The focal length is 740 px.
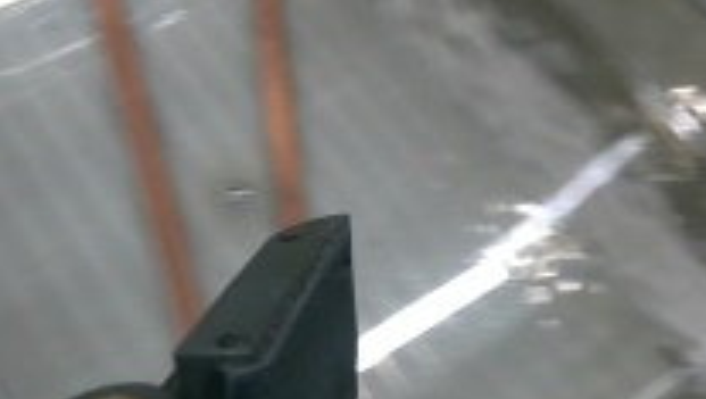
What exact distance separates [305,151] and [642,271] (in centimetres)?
11.1

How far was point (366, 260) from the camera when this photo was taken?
220 millimetres

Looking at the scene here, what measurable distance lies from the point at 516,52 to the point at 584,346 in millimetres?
106

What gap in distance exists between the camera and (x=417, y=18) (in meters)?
0.261

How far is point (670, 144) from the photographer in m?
0.235

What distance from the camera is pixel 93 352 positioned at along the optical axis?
0.213 meters

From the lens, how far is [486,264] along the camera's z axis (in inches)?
8.58

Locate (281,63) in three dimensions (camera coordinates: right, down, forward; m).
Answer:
(-0.022, -0.045, 0.253)

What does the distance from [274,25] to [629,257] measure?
141 millimetres

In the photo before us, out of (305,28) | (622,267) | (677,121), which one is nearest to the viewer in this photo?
(622,267)

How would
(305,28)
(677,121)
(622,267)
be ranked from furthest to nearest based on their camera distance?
1. (305,28)
2. (677,121)
3. (622,267)

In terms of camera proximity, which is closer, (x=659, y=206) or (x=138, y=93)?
(x=659, y=206)

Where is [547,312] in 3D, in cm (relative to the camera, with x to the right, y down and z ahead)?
(5.7, 3.3, 21.0)

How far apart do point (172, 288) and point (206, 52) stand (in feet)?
0.270

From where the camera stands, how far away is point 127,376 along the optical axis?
209mm

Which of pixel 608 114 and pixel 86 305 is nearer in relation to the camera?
pixel 86 305

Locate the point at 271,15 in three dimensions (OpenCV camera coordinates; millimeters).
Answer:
(-26, -62, 263)

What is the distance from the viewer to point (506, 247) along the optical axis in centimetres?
22.0

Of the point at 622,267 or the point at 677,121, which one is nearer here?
the point at 622,267

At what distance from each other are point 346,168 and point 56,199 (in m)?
0.083

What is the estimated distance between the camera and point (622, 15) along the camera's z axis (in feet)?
0.855

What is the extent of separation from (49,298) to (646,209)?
0.176 m

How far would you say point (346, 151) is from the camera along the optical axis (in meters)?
0.237
